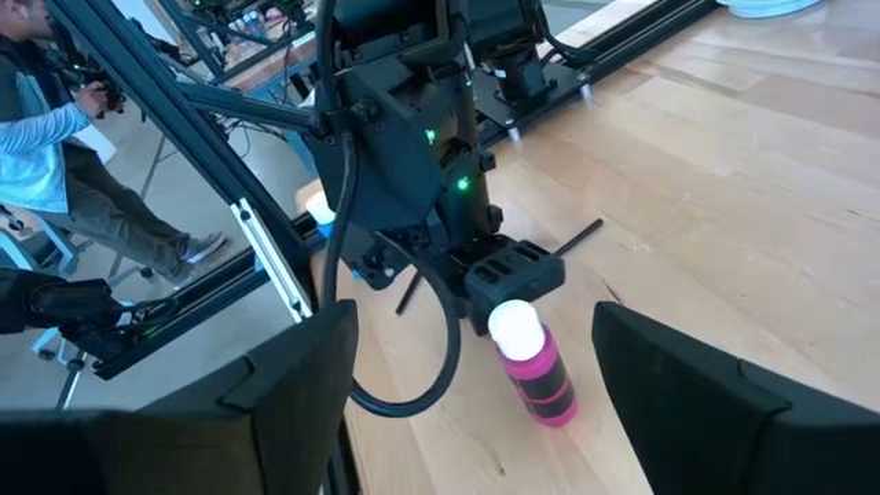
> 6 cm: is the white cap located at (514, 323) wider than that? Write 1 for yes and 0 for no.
0
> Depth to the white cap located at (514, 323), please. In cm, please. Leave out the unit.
23.8
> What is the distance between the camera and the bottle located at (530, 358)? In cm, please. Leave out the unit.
24.6
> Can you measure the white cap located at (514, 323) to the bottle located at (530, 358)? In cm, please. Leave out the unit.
2.4
